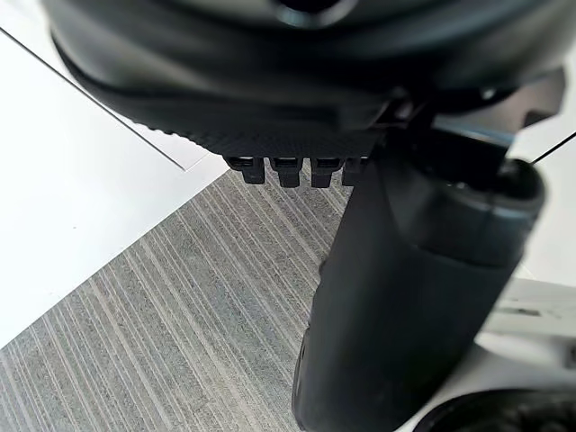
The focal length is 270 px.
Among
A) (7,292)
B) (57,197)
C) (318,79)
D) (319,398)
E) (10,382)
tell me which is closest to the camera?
(318,79)

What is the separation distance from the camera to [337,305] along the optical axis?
72 mm

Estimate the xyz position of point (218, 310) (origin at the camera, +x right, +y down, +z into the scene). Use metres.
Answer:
(-0.186, 0.183, 0.610)

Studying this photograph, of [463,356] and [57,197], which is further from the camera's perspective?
[57,197]

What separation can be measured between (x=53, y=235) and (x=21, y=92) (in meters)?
0.31

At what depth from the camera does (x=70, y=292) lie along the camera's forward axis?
0.67 meters

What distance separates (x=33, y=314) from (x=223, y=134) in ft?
3.03

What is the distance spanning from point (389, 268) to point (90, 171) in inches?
21.47

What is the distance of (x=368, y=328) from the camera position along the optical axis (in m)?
0.06

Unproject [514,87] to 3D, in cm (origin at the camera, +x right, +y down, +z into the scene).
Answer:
(3.9, -2.6, 4.9)

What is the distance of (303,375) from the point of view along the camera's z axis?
10.5 centimetres

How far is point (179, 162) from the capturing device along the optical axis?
1.819 feet

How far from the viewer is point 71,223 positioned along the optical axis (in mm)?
515

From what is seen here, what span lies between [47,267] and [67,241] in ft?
0.32

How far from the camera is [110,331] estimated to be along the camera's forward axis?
0.64 m

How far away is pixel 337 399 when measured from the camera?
93 mm

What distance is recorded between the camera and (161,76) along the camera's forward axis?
0.05m

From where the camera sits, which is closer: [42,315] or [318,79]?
[318,79]

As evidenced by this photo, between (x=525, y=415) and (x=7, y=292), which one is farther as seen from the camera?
(x=7, y=292)

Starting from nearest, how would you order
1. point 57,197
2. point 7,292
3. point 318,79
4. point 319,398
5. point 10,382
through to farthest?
1. point 318,79
2. point 319,398
3. point 57,197
4. point 7,292
5. point 10,382

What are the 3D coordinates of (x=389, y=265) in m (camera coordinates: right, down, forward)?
(0.019, 0.008, 0.058)

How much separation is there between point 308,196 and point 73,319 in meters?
0.65
